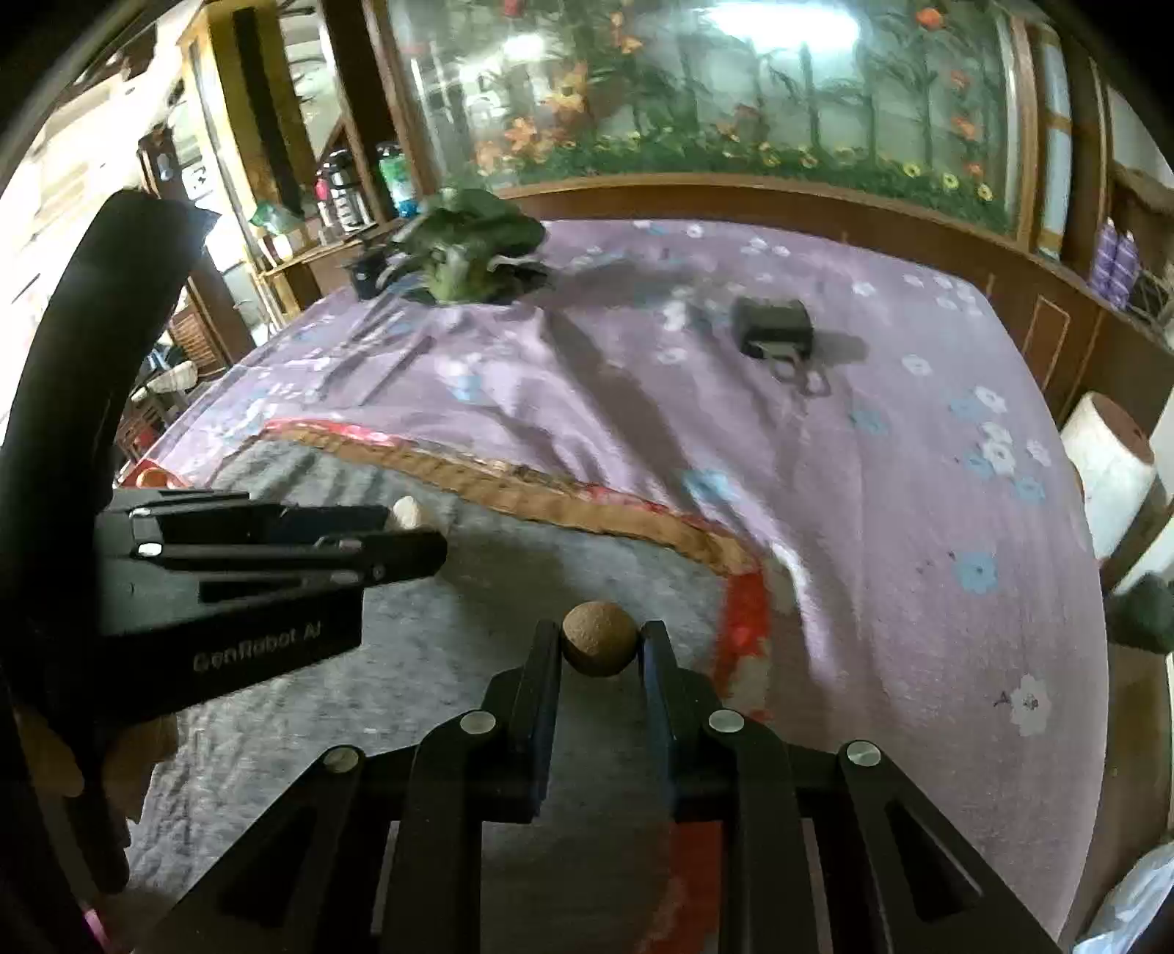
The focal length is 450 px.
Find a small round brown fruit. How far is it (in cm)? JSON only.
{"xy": [599, 633], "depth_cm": 11.0}
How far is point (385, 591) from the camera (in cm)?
17.6
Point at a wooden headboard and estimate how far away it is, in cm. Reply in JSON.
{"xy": [808, 206], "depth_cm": 80.7}
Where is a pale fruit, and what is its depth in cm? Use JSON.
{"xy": [406, 512], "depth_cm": 16.8}
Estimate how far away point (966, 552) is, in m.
0.14
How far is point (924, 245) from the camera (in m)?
0.73
